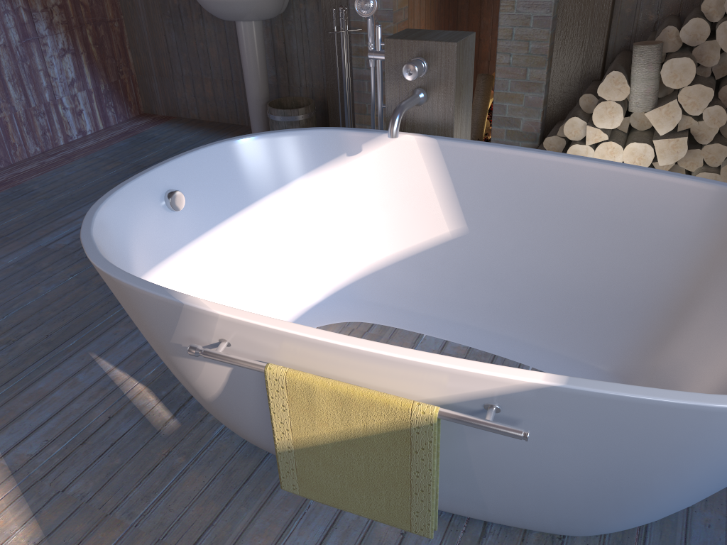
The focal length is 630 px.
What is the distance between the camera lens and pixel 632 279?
193 centimetres

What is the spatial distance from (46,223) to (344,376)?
258 centimetres

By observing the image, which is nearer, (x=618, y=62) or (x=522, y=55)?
(x=618, y=62)

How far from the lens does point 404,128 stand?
2.29m

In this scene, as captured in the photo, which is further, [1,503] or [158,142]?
[158,142]

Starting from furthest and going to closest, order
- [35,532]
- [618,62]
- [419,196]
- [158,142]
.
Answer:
[158,142] → [618,62] → [419,196] → [35,532]

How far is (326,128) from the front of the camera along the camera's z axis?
90.4 inches

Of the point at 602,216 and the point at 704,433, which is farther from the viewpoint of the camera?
the point at 602,216

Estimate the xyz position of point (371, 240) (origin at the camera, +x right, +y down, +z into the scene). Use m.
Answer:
(0.03, -0.12, 2.36)

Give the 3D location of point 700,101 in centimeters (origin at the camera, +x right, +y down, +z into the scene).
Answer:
(145, -74, 271)

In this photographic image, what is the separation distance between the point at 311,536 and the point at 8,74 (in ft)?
11.9

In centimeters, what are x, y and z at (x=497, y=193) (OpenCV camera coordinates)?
(45, -26, 210)

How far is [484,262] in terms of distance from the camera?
2192 mm

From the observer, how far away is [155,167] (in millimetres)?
2021

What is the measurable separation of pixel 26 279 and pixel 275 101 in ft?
6.33

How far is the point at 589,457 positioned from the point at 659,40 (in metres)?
2.26

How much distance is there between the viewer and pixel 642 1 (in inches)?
120

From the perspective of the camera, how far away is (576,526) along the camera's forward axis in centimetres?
141

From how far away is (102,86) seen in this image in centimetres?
451

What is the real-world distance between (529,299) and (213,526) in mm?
1219

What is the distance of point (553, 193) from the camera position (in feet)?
6.59

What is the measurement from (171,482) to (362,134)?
4.28 ft

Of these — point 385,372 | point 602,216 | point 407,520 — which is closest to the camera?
point 385,372
